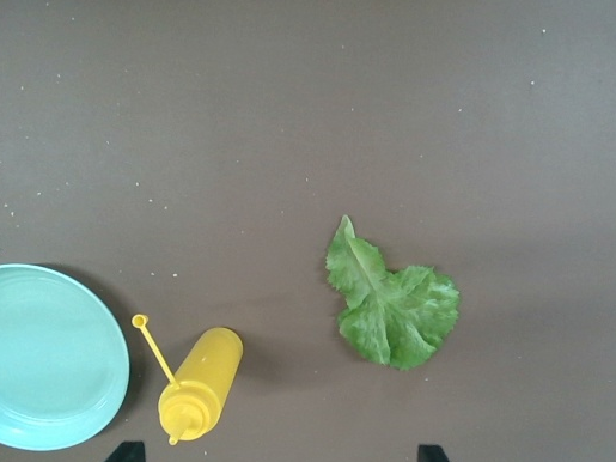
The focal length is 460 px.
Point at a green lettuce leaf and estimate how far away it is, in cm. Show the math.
Location: (400, 315)
Edge pixels: (328, 270), (442, 339)
Span in pixels = √((442 − 328)² + (339 − 270)²) = 133 px
True span ≈ 14.2 cm
Depth = focal length × true span / span in pixels = 460 × 14.2 / 133 = 49.1 cm
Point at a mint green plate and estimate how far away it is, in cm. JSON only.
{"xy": [30, 363], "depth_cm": 48.1}
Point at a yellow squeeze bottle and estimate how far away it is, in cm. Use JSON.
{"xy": [195, 395], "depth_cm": 34.1}
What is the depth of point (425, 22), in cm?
42.4
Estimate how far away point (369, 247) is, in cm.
44.4
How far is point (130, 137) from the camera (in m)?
0.440
